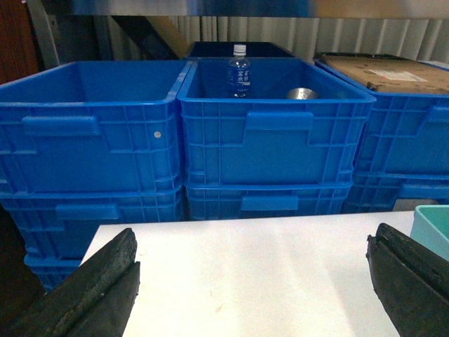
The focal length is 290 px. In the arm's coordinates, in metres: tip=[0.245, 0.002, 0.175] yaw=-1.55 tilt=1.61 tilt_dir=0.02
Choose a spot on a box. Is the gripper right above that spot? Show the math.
Box: pixel (433, 228)
Going straight down, the gripper lands: below the image
Offset right in the image ≈ 0.233 m
Offset up in the image ≈ 0.186 m
Image right, in the arm's axes = (cos(yaw), sin(yaw)) = (cos(-1.55), sin(-1.55)) = (0.021, -1.000)
Image up, in the arm's axes = (-sin(yaw), cos(yaw)) = (1.000, 0.021)
Move = offset right * image right + offset up * image up = 0.233 * (0.021, -1.000) + 0.186 * (1.000, 0.021) = (0.191, -0.229) m
Goal = tip + move = (0.245, 0.002) + (0.191, -0.229) = (0.436, -0.227) m
Distance to move = sqrt(0.191^2 + (-0.229)^2) = 0.298 m
Lined up (within 0.02 m)? 0.298 >= 0.02, so no
